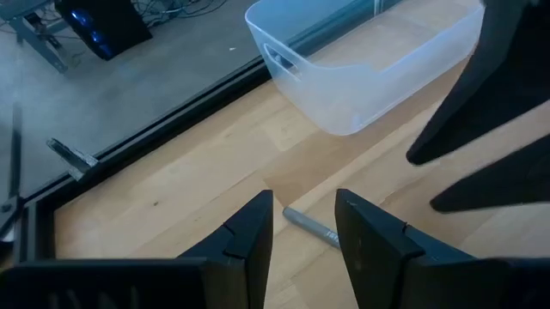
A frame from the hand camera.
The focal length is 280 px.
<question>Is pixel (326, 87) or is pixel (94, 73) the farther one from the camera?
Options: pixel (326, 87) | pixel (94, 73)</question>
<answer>pixel (94, 73)</answer>
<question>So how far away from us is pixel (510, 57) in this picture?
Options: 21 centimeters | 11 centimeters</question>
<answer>11 centimeters</answer>
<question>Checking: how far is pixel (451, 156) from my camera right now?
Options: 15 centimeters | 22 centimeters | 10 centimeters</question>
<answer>22 centimeters</answer>
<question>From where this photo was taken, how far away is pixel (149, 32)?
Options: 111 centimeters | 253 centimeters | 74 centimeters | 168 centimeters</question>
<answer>253 centimeters</answer>
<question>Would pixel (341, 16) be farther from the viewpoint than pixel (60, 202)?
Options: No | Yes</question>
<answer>Yes</answer>
